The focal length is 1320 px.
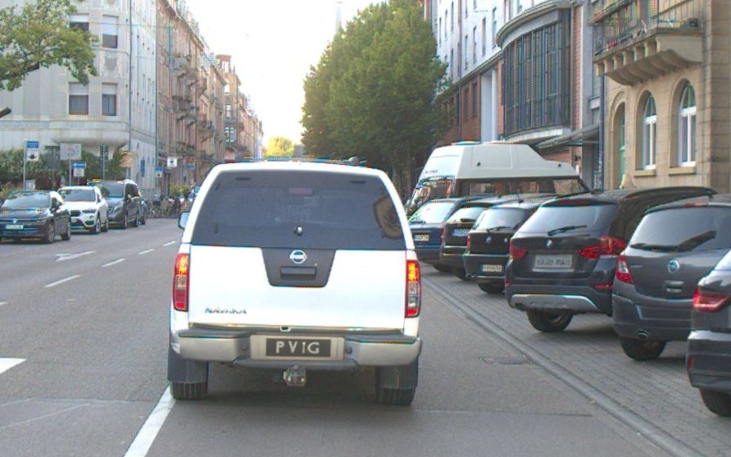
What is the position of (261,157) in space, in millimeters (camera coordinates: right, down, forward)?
(-814, -535, 10340)

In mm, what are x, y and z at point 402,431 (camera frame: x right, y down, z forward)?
(250, 1304, 8961)

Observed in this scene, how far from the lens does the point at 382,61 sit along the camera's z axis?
223ft

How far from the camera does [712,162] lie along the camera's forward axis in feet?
92.6

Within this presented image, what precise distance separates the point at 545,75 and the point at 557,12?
2.27 meters

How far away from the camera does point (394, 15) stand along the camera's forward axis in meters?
69.7

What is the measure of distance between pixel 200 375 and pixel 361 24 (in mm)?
68856

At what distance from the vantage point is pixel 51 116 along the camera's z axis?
74269 millimetres

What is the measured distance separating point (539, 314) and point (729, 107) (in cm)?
1438

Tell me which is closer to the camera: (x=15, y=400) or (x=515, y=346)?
(x=15, y=400)

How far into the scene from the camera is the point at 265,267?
8764 mm

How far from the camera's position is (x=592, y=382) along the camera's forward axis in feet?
37.3

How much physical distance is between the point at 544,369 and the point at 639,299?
1105 mm

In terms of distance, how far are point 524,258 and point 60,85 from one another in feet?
204

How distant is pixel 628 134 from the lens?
3532 cm

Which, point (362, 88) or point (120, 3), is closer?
point (362, 88)

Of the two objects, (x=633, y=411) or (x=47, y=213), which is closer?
(x=633, y=411)

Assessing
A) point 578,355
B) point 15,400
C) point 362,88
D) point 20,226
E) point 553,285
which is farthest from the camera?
point 362,88

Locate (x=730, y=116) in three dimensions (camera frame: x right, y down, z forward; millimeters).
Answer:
(7693, -2248, 28143)

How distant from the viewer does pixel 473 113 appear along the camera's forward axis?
71.6m

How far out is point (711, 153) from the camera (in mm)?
28209

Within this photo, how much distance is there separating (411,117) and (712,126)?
41.6 meters

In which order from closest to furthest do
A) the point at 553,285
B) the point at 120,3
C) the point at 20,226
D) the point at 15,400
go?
the point at 15,400, the point at 553,285, the point at 20,226, the point at 120,3
